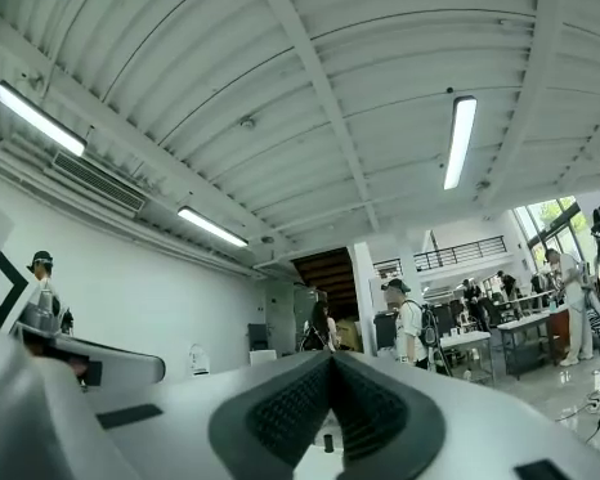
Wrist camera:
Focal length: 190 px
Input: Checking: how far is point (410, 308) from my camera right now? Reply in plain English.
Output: The depth of point (410, 308) is 1.63 m.
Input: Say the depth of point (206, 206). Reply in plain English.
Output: Point (206, 206) is at a depth of 2.73 m.
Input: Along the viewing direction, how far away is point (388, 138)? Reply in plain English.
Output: The distance from the camera to point (388, 138) is 1.77 m.
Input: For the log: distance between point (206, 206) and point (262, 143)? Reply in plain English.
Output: The distance separating point (206, 206) and point (262, 143) is roughly 1.34 m.
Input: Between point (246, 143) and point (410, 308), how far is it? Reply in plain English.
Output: Point (246, 143) lies at a distance from point (410, 308) of about 2.31 m.
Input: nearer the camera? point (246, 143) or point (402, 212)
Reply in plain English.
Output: When point (246, 143) and point (402, 212) are compared by distance to the camera, the closer is point (246, 143).
